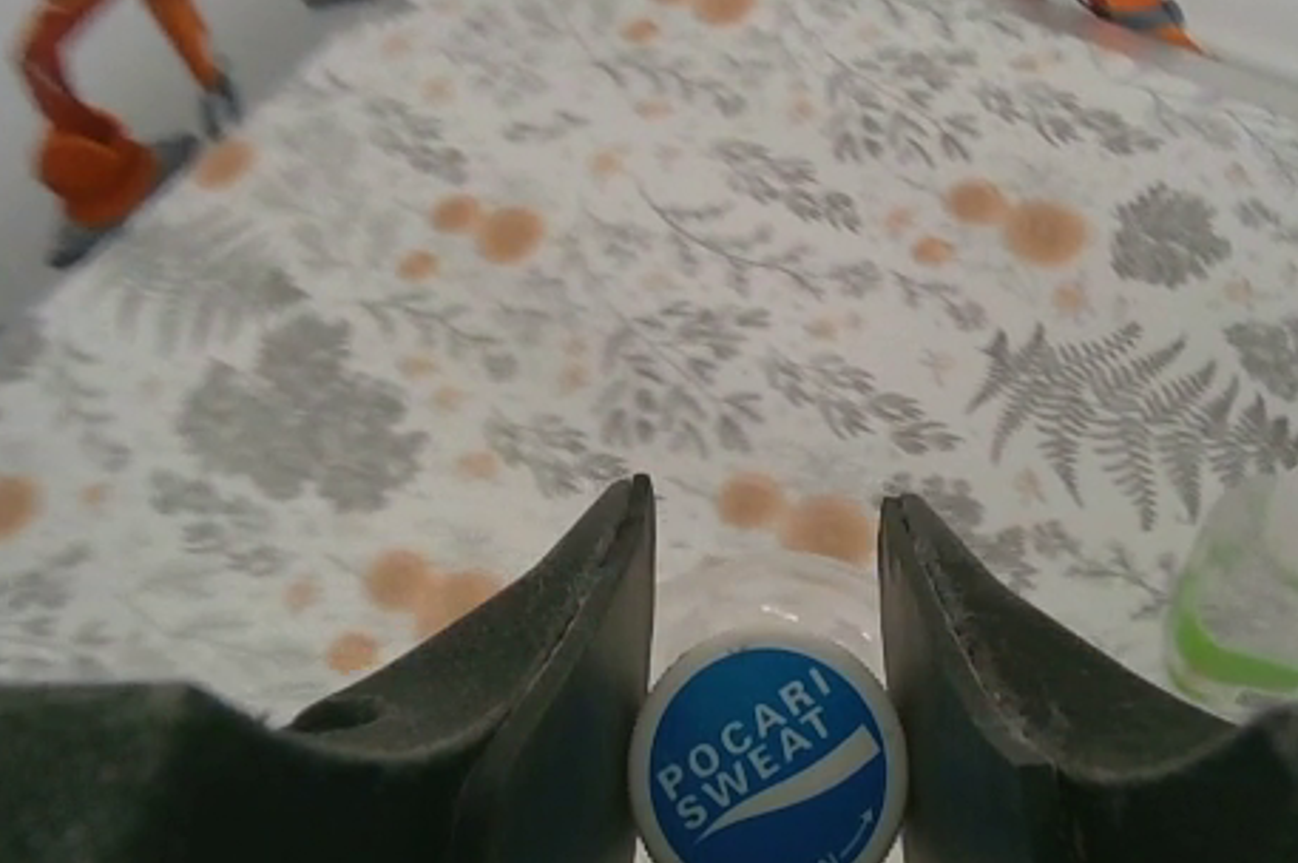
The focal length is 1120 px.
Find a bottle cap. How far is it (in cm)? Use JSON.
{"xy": [765, 745], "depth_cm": 10.8}
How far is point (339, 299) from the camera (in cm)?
62.8
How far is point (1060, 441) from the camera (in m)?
0.512
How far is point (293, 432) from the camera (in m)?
0.587
